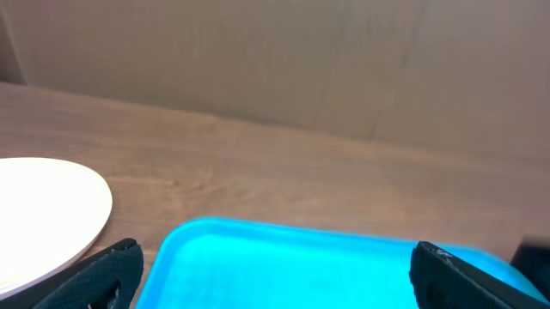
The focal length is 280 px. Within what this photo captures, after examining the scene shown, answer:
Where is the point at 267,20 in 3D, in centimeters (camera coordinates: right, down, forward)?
(-1.5, -25.0, 51.4)

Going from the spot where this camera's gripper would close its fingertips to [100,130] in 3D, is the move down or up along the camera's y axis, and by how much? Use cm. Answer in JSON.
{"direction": "up", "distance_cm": 7.6}

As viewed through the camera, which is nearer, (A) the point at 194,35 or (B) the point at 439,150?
(A) the point at 194,35

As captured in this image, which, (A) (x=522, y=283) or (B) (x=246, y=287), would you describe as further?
(A) (x=522, y=283)

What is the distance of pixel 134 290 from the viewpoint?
0.092m

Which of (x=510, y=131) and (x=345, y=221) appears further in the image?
(x=510, y=131)

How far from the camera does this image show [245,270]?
0.922 ft

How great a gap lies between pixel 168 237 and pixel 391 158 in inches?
18.48

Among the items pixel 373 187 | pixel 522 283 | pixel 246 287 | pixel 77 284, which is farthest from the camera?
pixel 373 187

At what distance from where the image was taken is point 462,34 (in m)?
0.542

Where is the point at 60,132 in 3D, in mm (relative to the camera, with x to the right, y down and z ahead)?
(-342, -36, 439)

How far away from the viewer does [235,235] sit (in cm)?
31.4

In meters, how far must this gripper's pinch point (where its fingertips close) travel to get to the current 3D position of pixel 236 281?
0.199

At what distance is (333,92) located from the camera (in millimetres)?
591

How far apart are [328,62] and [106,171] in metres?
0.433

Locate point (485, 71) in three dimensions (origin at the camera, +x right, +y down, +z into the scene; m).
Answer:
(0.443, -0.177, 0.584)

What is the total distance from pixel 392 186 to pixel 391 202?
51 millimetres

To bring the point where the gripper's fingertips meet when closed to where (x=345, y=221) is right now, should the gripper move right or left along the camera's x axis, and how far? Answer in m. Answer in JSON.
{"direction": "right", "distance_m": 0.096}

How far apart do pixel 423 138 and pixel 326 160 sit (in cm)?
29.9

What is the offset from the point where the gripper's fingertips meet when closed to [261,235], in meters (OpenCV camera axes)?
(-0.015, 0.058, 0.222)

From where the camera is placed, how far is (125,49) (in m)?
0.546

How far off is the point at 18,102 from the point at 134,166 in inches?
11.67

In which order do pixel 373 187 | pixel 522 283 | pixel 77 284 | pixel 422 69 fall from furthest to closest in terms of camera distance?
pixel 422 69
pixel 373 187
pixel 522 283
pixel 77 284

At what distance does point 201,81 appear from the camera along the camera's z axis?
0.575 metres

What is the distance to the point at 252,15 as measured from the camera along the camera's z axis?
510 mm

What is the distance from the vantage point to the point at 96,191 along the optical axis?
32.0 cm

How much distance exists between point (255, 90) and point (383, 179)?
0.308 m
